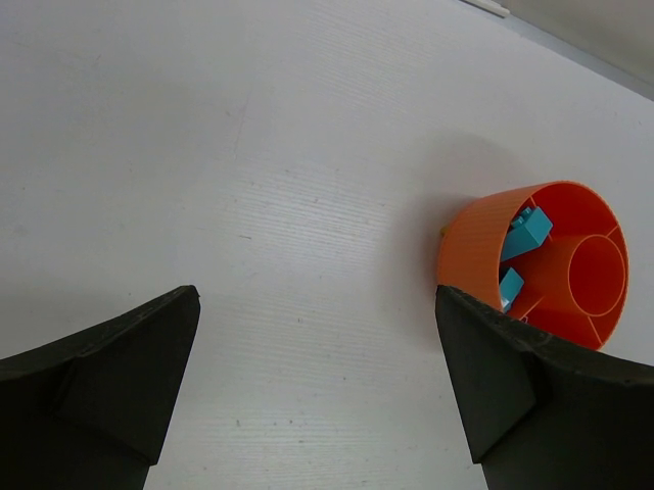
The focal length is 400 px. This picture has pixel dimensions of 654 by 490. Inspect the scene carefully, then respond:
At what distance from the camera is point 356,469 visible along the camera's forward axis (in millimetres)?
354

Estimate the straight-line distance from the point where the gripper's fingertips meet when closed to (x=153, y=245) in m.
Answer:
0.194

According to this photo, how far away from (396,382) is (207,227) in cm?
21.8

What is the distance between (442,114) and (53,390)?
15.26 inches

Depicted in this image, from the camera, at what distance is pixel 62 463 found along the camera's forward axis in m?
0.078

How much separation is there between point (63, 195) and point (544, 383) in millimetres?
309

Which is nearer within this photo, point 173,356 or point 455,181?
point 173,356

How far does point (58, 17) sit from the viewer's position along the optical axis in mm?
275

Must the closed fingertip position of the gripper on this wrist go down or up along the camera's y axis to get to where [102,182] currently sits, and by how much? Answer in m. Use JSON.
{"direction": "up", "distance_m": 0.065}

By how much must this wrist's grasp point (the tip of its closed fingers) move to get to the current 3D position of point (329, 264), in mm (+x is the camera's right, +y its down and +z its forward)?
(5, -4, 196)

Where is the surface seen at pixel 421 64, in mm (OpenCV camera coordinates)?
(88, -178, 380)

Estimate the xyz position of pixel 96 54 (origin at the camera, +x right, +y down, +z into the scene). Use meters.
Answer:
(-0.167, -0.141, 0.283)

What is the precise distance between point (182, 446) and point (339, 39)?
36.0cm

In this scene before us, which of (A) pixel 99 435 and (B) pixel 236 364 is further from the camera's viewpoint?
(B) pixel 236 364

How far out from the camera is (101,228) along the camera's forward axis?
0.284 metres

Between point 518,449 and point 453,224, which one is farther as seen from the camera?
point 453,224

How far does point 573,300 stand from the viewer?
295mm

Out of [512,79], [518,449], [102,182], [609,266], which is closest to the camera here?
[518,449]

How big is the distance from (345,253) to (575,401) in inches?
11.41

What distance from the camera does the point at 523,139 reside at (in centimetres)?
42.6

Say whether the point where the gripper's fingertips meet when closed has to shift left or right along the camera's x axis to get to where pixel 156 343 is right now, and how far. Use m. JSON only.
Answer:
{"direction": "left", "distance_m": 0.045}

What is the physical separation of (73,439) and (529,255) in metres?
0.326

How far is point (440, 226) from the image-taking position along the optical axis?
0.387 m

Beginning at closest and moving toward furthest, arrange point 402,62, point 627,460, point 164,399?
point 627,460 < point 164,399 < point 402,62

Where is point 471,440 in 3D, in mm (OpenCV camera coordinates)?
(41, 55, 114)

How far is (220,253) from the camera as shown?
1.027ft

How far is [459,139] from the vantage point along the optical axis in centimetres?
39.6
